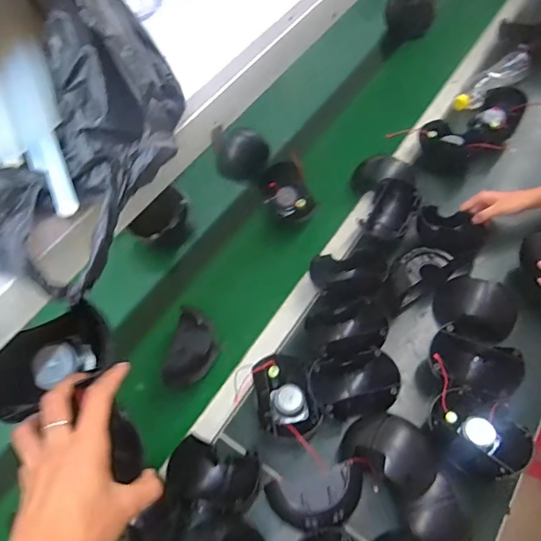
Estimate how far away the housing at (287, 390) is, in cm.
69.6
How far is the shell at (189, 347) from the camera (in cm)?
73.3
